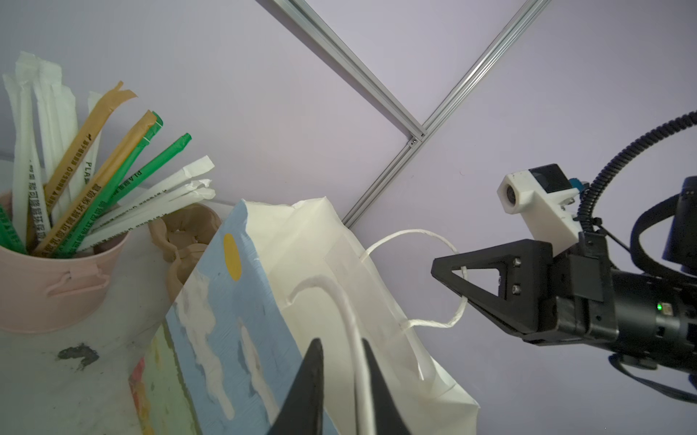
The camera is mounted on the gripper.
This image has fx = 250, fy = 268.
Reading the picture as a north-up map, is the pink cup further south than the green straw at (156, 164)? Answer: Yes
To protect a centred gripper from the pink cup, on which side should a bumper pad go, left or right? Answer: Left
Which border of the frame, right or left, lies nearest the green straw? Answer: Left
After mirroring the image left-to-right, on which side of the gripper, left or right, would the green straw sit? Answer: Right
